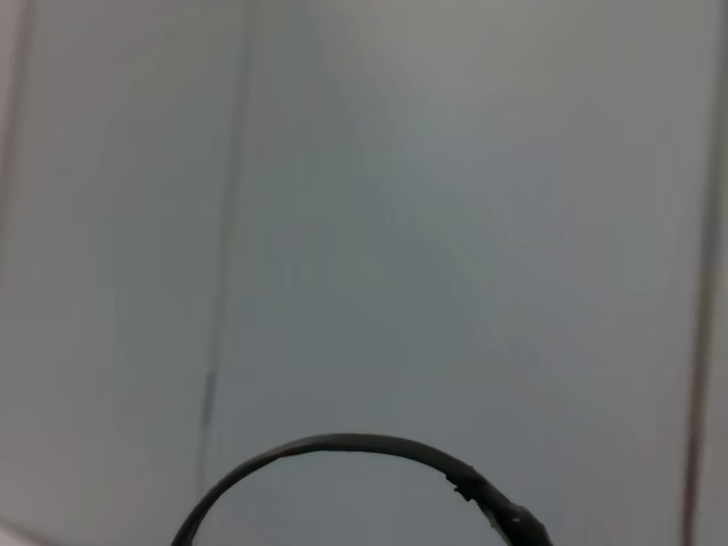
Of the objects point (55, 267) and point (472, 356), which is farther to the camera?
point (55, 267)

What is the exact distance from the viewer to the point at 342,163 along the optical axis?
529 mm

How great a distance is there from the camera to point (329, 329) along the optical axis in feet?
1.732

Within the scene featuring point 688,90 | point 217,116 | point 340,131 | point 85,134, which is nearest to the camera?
point 688,90

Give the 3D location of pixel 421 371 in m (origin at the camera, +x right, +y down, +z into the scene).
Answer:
(0.034, 0.066, 0.472)

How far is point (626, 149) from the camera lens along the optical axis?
15.63 inches

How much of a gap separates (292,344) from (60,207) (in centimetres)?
35.4

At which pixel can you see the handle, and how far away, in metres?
[342,447], 0.510 metres

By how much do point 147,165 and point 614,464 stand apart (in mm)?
499

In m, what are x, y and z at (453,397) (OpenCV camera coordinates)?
(0.054, 0.081, 0.454)

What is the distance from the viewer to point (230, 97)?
0.616 m

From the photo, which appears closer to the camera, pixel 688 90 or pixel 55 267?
pixel 688 90

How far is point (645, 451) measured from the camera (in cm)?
37.9

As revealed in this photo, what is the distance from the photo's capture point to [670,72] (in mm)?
385

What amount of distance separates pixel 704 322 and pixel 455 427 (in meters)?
0.166

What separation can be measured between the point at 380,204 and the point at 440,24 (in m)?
0.131

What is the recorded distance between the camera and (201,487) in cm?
59.8

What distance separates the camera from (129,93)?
69.5 cm
